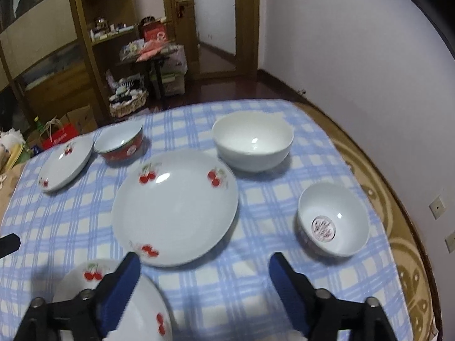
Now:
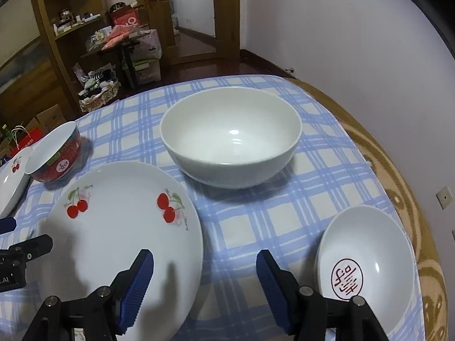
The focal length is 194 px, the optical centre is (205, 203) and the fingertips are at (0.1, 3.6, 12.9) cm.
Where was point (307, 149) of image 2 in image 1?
[300, 154]
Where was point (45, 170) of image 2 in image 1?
[119, 150]
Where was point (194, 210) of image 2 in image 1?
[233, 179]
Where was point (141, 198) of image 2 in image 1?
[196, 173]
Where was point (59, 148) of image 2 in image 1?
[132, 137]
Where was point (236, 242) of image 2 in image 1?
[254, 201]
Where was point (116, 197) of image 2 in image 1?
[177, 173]
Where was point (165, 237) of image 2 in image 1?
[210, 196]
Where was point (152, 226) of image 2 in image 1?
[202, 191]
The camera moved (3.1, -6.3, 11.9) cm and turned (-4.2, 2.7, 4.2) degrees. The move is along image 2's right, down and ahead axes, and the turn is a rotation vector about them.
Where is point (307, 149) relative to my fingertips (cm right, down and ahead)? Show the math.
In image 1: (300, 154)
Lens distortion: too large to triangulate
Depth by eye ≈ 21.6 cm
Right of the camera ≈ 13.0 cm
Down from the camera ≈ -6.8 cm
From the fingertips = (right, down, depth) − fingertips = (13.0, -6.8, 21.6) − (0.1, 3.6, 12.9) = (12.9, -10.4, 8.7) cm
If I closed now, would that point be between the fingertips? no
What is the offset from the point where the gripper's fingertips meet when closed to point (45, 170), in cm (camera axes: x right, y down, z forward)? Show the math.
In image 1: (119, 150)
Lens distortion: too large to triangulate
Depth by eye ≈ 19.0 cm
Right of the camera ≈ -21.4 cm
Down from the camera ≈ -4.4 cm
From the fingertips = (right, down, depth) − fingertips = (-21.4, -4.4, 19.0) − (0.1, 3.6, 12.9) = (-21.5, -8.0, 6.1) cm
If I closed now, would that point be between the fingertips? no
